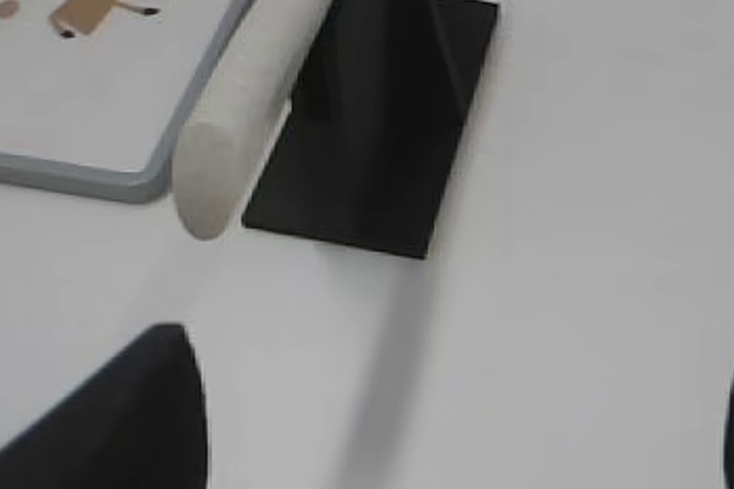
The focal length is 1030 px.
side offset the knife stand at (386,38) (inches; positive means right): -1.2
